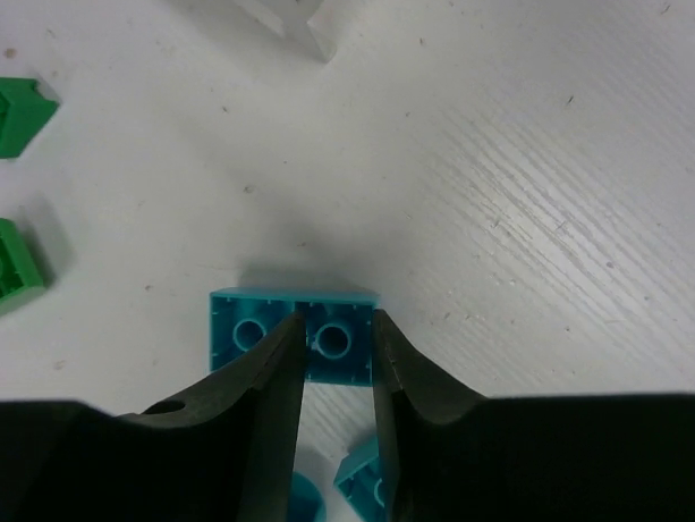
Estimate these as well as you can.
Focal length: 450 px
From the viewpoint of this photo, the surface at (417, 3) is 6.8 in away.
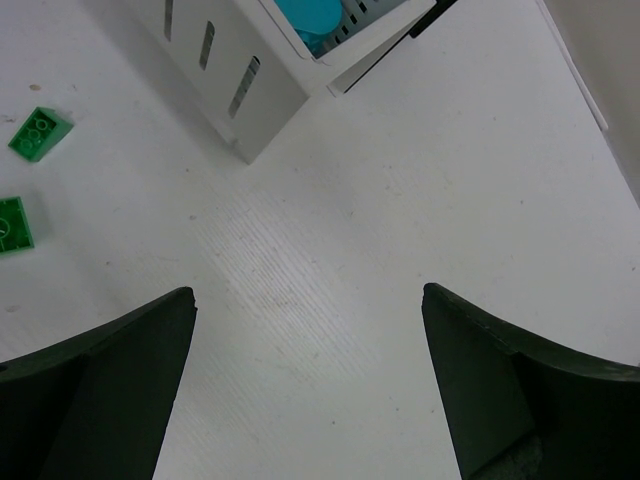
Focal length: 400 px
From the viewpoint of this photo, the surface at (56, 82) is 10.3 in away.
